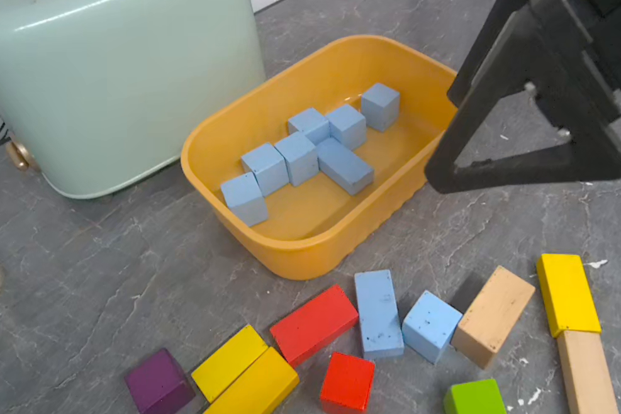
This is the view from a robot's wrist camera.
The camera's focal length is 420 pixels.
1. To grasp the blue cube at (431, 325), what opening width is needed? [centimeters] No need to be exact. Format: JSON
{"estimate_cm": 3}
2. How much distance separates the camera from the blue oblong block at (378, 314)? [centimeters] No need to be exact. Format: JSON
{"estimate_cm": 31}
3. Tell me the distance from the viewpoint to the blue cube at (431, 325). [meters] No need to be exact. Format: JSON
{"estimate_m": 0.29}
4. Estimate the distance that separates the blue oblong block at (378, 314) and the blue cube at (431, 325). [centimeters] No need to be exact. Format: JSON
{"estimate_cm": 4}
